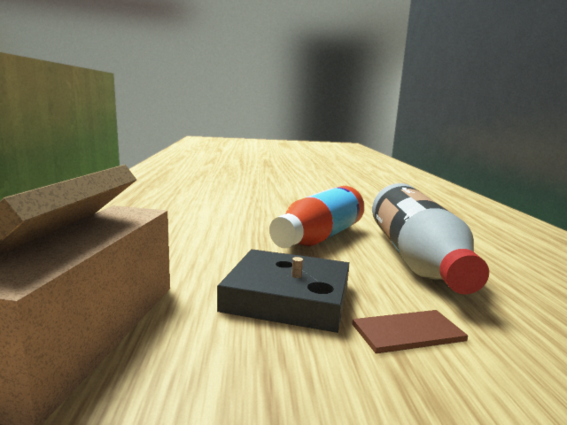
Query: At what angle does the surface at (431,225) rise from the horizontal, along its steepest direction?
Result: around 38 degrees
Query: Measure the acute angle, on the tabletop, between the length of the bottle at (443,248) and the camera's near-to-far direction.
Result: around 1 degree
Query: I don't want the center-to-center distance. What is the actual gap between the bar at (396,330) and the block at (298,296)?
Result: around 0.008 m
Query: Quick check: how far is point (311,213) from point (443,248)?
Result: around 0.126 m
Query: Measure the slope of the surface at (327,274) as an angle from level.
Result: around 0 degrees
